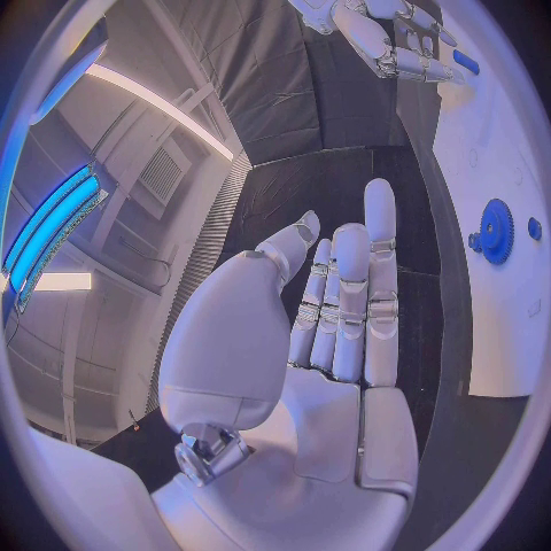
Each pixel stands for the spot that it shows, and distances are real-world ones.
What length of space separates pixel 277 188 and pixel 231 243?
49.5cm

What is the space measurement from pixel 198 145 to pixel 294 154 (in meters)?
1.758

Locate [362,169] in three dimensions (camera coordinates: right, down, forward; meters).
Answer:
(0.573, -0.588, 0.879)

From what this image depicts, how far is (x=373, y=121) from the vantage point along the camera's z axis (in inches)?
29.77

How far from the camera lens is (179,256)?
164.6 centimetres

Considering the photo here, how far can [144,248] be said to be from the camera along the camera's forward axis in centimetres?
152.5

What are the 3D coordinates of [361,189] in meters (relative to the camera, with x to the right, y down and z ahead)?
(0.516, -0.434, 0.836)

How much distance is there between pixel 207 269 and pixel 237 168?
3.414 feet

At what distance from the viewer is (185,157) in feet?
5.628

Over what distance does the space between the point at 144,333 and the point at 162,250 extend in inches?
32.60

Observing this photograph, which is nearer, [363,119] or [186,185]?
[363,119]

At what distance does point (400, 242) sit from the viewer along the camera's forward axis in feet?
2.271

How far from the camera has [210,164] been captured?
200.1 centimetres

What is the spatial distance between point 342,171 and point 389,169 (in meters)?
0.334

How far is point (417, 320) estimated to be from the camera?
0.570 m

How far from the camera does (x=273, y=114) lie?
3.046ft

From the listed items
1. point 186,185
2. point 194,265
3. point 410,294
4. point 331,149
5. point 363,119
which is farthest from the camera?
point 186,185

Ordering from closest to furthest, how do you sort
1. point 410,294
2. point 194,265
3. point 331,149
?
point 410,294 < point 331,149 < point 194,265

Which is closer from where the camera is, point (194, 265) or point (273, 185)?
point (273, 185)

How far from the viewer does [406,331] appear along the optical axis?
1.896 ft

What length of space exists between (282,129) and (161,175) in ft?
5.305

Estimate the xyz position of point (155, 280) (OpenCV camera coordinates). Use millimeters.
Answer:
(-1498, 36, 1558)

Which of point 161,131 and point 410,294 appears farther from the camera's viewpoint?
point 161,131
